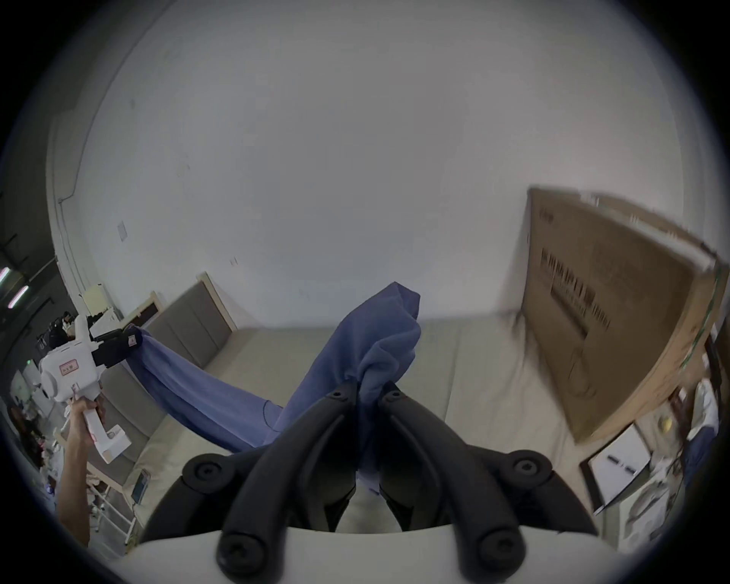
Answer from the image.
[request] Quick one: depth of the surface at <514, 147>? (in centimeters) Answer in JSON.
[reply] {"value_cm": 47.3}
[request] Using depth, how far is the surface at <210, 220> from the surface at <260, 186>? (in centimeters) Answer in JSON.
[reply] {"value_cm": 35.5}
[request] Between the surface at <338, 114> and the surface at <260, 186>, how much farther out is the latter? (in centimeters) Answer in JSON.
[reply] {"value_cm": 17.3}
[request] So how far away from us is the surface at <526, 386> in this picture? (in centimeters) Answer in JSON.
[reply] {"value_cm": 46.8}
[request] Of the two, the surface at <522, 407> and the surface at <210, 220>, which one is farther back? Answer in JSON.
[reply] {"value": "surface at <210, 220>"}
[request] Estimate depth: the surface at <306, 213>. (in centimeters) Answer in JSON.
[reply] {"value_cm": 73.7}
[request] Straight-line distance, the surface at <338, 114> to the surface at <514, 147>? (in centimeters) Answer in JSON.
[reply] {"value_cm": 57.0}
